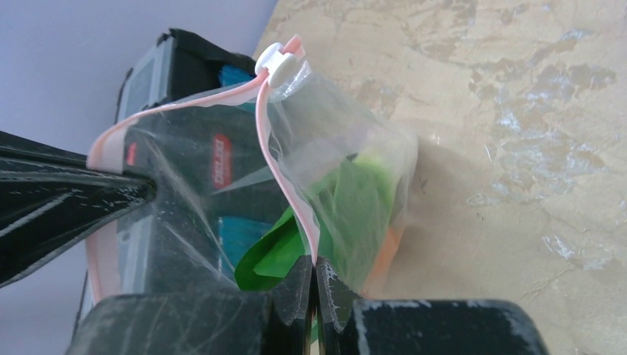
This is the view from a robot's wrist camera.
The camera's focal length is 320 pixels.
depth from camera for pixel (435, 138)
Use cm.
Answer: Around 37.7 cm.
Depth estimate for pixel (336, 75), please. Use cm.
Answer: About 51.1 cm.
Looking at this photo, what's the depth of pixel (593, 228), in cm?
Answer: It's roughly 26.7 cm from the lens.
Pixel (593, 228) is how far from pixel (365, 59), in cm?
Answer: About 35.0 cm apart.
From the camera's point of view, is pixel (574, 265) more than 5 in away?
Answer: yes
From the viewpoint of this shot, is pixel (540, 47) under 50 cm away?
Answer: yes
